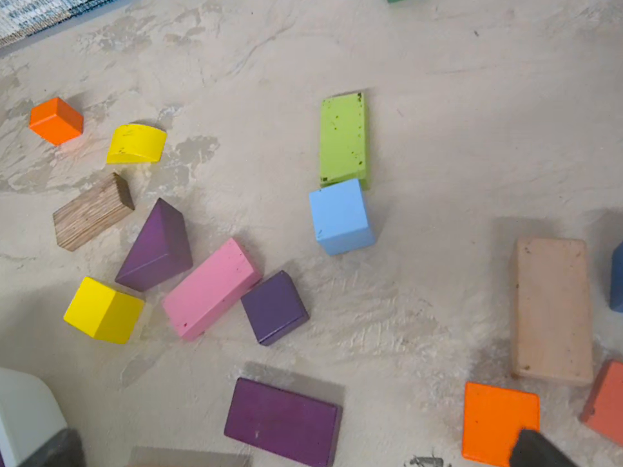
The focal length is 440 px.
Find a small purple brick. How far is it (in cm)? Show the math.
Position in the image: (281, 421)
Edges: (230, 407), (337, 440)
Size in pixels = sqrt((337 - 230)^2 + (440 - 407)^2) = 112 px
Real size ≈ 6.2 cm
Depth = focal length * real size / size in pixels = 440 * 6.2 / 112 = 24.4 cm
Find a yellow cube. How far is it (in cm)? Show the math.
Position in the image: (105, 311)
Edges: (73, 299), (134, 326)
Size in pixels = sqrt((134 - 73)^2 + (326 - 299)^2) = 67 px
Real size ≈ 4.2 cm
Depth = focal length * real size / size in pixels = 440 * 4.2 / 67 = 27.6 cm
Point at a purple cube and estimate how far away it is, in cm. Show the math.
Position in the image: (277, 314)
Edges: (260, 284), (287, 333)
Size in pixels = sqrt((287 - 260)^2 + (333 - 284)^2) = 56 px
Real size ≈ 3.2 cm
Depth = focal length * real size / size in pixels = 440 * 3.2 / 56 = 25.1 cm
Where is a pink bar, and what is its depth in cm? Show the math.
Position in the image: (225, 276)
Edges: (172, 325), (247, 257)
Size in pixels = sqrt((247 - 172)^2 + (325 - 257)^2) = 101 px
Real size ≈ 6.2 cm
Depth = focal length * real size / size in pixels = 440 * 6.2 / 101 = 27.0 cm
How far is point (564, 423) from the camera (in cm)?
20.5
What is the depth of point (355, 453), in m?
0.229
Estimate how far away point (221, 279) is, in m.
0.276
